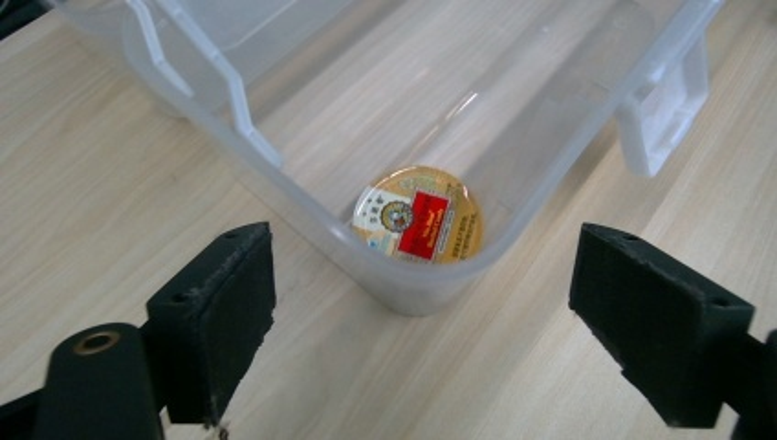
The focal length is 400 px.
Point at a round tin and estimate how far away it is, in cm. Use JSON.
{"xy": [416, 213], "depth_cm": 21.4}
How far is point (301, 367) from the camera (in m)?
0.209
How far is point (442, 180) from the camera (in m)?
0.222
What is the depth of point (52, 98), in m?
0.283
